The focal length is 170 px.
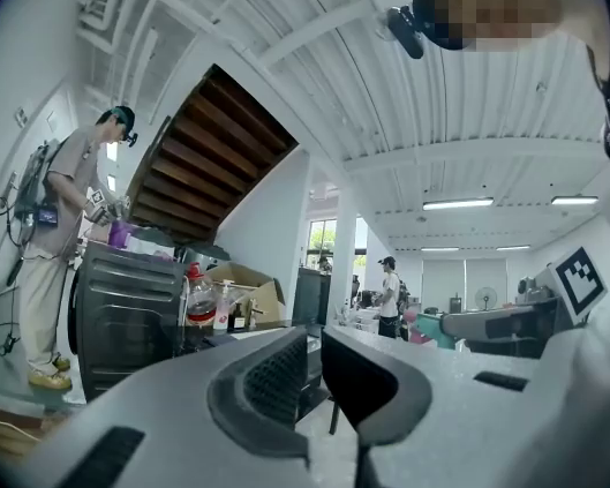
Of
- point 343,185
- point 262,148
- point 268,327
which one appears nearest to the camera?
point 268,327

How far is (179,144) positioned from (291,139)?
128.6cm

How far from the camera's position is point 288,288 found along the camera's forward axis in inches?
63.77

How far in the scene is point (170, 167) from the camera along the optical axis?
63.56 inches

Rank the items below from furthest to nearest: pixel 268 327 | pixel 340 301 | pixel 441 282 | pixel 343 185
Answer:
pixel 441 282, pixel 343 185, pixel 340 301, pixel 268 327

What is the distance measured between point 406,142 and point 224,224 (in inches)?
110.04

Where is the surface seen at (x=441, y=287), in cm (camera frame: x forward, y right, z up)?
(353.7, 334.3, -109.2)

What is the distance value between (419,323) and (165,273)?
1.008 meters

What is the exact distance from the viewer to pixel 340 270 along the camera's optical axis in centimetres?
225.3

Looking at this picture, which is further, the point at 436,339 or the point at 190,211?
the point at 190,211

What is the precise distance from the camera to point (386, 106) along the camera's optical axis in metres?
1.381

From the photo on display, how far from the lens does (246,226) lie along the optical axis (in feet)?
7.338

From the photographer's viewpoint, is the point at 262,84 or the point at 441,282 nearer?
the point at 262,84

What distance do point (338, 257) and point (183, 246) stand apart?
1.926 metres

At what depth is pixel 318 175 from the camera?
8.332 ft

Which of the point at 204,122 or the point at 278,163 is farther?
the point at 278,163

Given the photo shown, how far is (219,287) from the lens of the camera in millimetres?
1131

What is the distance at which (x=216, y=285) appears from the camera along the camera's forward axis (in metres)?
1.102

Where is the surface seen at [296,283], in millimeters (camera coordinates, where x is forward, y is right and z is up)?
(1814, -87, -417)

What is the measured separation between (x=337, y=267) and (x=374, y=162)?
4.904 ft

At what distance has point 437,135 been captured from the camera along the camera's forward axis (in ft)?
4.980

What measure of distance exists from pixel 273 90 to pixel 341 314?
2293mm

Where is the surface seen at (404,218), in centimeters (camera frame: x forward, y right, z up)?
(347.9, 218.1, 56.2)
